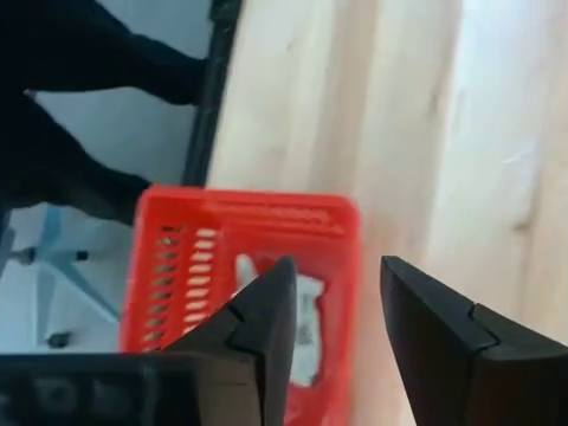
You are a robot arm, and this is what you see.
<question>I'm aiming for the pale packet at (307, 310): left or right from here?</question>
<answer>Left, I think.</answer>
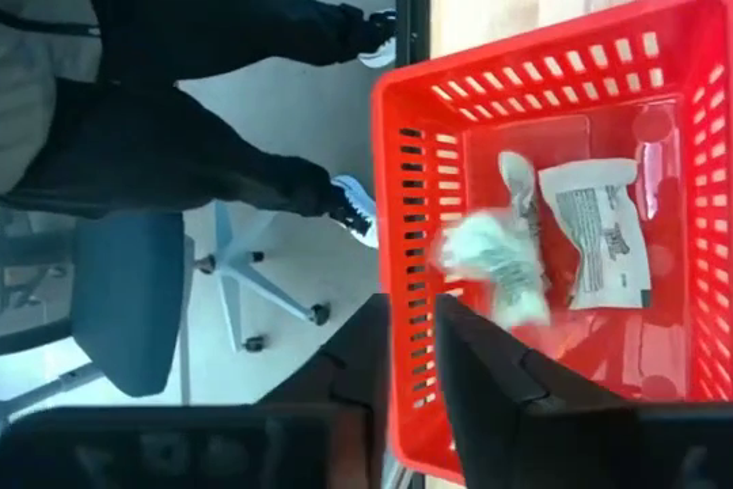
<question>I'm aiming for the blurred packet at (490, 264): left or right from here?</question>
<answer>Right, I think.</answer>
